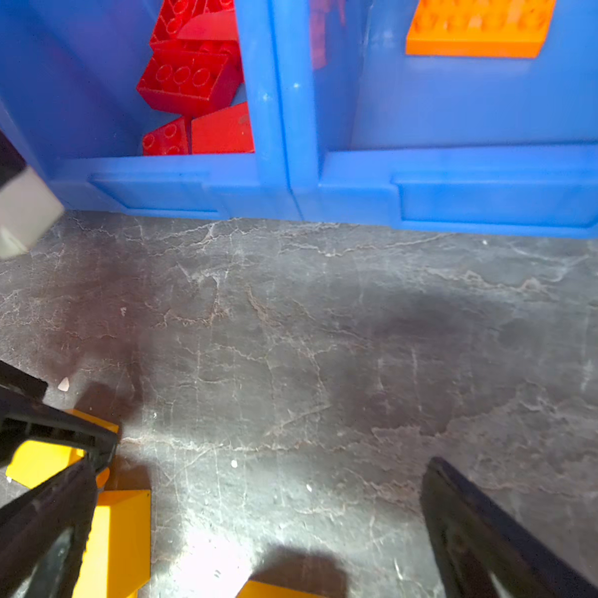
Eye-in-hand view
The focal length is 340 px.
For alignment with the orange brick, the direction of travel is right.
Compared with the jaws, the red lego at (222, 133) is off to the left.
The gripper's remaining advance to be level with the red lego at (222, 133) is 139 millimetres.
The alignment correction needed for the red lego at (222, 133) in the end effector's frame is 15 millimetres left and 76 millimetres up.
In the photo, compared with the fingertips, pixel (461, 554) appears lower.
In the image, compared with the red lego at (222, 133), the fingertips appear lower.
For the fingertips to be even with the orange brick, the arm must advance 150 millimetres.
